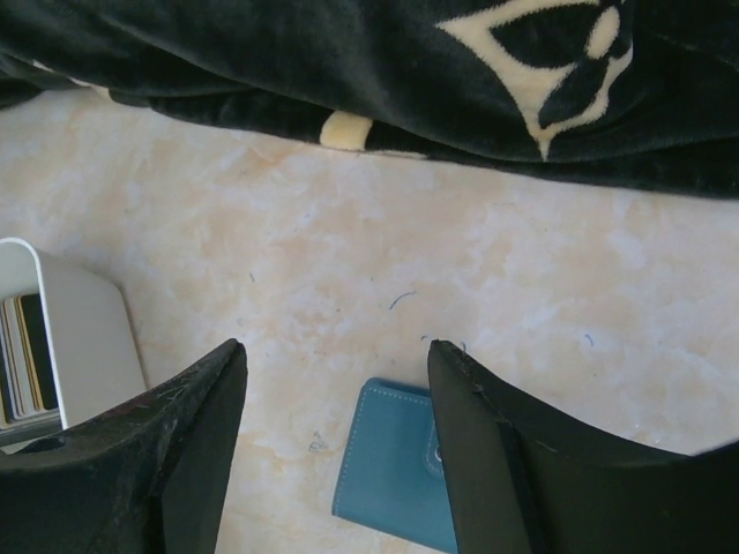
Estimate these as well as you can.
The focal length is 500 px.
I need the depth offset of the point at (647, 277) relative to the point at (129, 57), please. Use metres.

-0.074m

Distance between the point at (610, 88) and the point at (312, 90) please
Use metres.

0.175m

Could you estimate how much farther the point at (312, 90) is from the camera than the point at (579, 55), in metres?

0.075m

